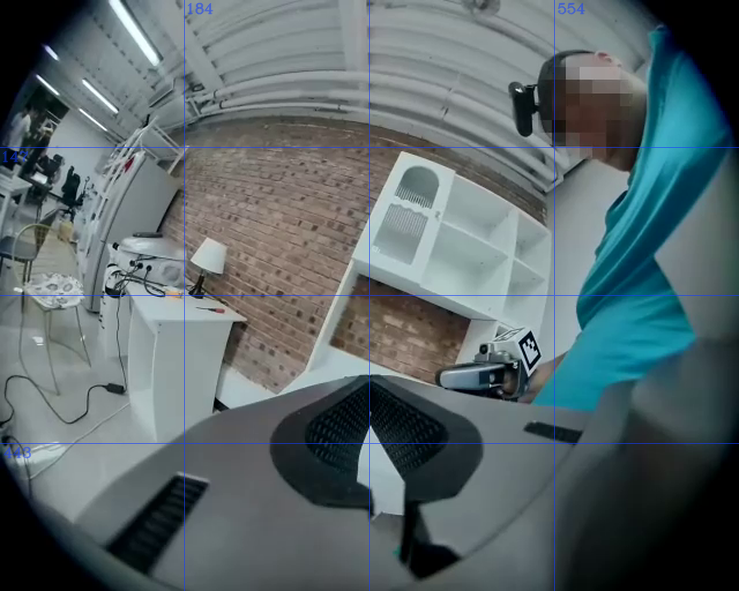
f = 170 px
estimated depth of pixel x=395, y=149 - 1.10 m
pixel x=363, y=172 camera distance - 1.08 m
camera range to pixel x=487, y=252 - 0.75 m
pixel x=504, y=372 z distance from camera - 0.21 m
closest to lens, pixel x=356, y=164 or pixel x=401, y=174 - Pixel x=401, y=174
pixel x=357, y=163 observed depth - 1.09 m
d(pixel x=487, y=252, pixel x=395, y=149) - 1.02 m
